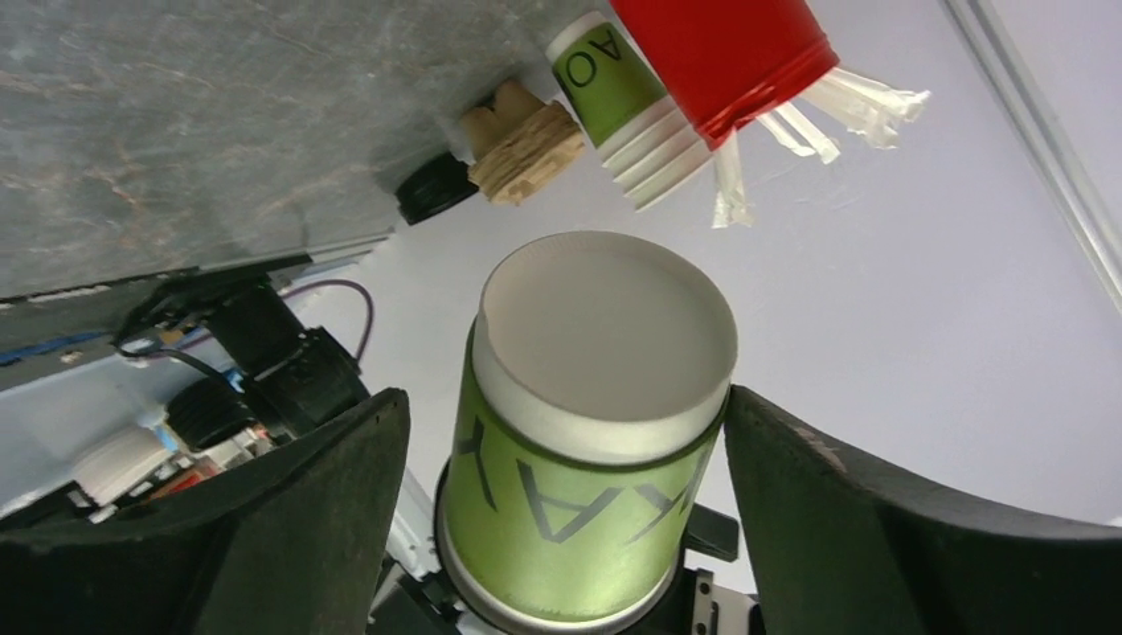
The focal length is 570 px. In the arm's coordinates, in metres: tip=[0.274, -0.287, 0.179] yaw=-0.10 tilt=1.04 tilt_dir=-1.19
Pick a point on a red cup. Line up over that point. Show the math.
Red cup: pixel (737, 53)
Going straight down, the gripper lands at: (562, 390)
Gap right in the picture ≈ 0.177 m
Gap up in the picture ≈ -0.243 m (measured parallel to the ground, though from here the point appears above the landing spot)
Picture right, in the arm's axes = (cos(yaw), sin(yaw)) = (cos(-0.10), sin(-0.10)) = (0.995, -0.100)
Picture up, in the arm's axes = (-sin(yaw), cos(yaw)) = (0.100, 0.995)
Move = gap right × picture right + gap up × picture up = 0.177 × (0.995, -0.100) + (-0.243) × (0.100, 0.995) = (0.152, -0.259) m
New position = tip + move = (0.274, -0.287) + (0.152, -0.259) = (0.426, -0.546) m
Length of the move = √(0.152² + (-0.259)²) = 0.300 m
Lined up to begin with (within 0.02 m)? 0.300 ≥ 0.02, so no
